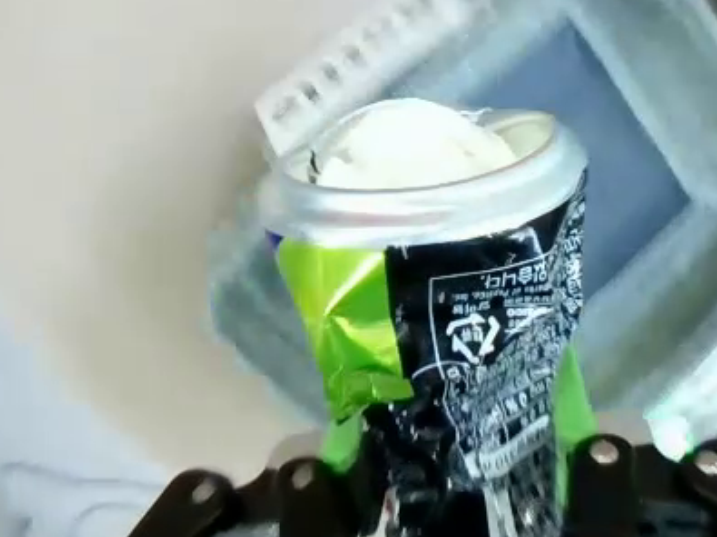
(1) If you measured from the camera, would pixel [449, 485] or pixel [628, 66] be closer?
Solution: pixel [449, 485]
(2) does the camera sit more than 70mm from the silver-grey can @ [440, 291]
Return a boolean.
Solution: true
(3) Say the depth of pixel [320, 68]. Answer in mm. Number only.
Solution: 341
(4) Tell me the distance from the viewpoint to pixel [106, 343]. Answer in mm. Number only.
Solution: 377
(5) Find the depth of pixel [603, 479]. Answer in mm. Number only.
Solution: 95
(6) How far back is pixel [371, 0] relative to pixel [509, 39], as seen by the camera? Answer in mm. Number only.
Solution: 53
